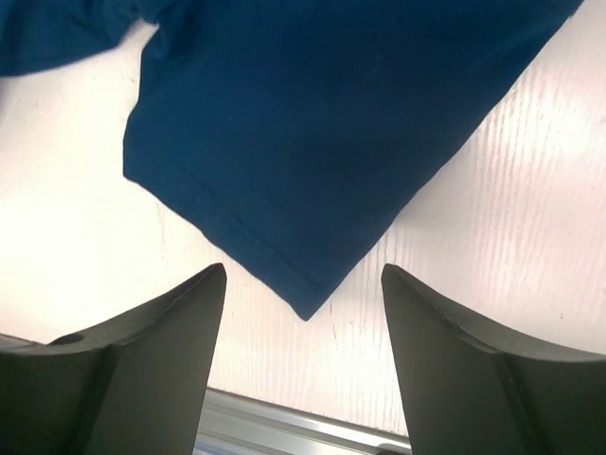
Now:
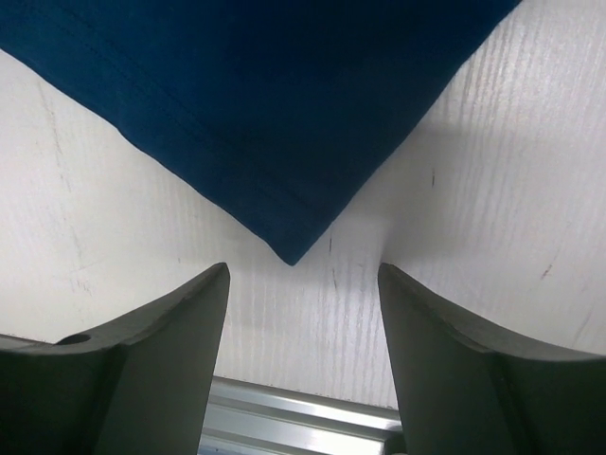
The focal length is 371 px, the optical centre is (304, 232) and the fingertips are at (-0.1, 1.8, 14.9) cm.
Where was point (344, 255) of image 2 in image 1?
[340, 315]
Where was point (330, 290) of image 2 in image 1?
[332, 339]
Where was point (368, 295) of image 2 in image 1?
[357, 343]
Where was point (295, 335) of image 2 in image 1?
[309, 369]
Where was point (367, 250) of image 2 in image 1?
[356, 311]
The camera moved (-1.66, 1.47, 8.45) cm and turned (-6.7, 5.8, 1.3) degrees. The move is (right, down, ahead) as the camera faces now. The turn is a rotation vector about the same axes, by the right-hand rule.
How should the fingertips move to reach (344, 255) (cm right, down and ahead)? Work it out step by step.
Same point in image 1: (340, 315)
Lens distortion: small
With the camera's turn undone = (340, 315) rotated by (6.7, -5.8, -1.3) degrees = (303, 270)
Disparity in x = 303 - 344 = -41 px
Pixels from centre = 303 - 304 = -1 px
Depth = (focal length · move right - pixels from centre · move ahead) / disparity = (371 · (-1.66) - (-1) · 8.45) / (-41) = (-615.86 - (-8.45)) / (-41) = -607.41 / (-41) = 14.8 cm
Right of the camera = (x - centre x) · depth / focal length = (344 - 304) · 14.8 / 371 = 1.6 cm
Down from the camera = (y - centre y) · depth / focal length = (255 - 232) · 14.8 / 371 = 0.9 cm
Offset = (right, down, depth) - fingertips = (1.6, 0.9, 14.8) - (-0.1, 1.8, 14.9) = (1.7, -0.9, -0.1) cm
Between the fingers? maybe
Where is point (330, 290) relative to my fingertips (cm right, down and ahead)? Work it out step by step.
Same point in image 1: (332, 339)
Lens distortion: small
With the camera's turn undone = (332, 339) rotated by (6.7, -5.8, -1.3) degrees = (296, 293)
Disparity in x = 296 - 330 = -34 px
Pixels from centre = 296 - 304 = -8 px
Depth = (focal length · move right - pixels from centre · move ahead) / disparity = (371 · (-1.66) - (-8) · 8.45) / (-34) = (-615.86 - (-67.6)) / (-34) = -548.26 / (-34) = 16.1 cm
Right of the camera = (x - centre x) · depth / focal length = (330 - 304) · 16.1 / 371 = 1.1 cm
Down from the camera = (y - centre y) · depth / focal length = (290 - 232) · 16.1 / 371 = 2.5 cm
Offset = (right, down, depth) - fingertips = (1.1, 2.5, 16.1) - (-0.1, 1.8, 14.9) = (1.2, 0.7, 1.2) cm
Between the fingers? maybe
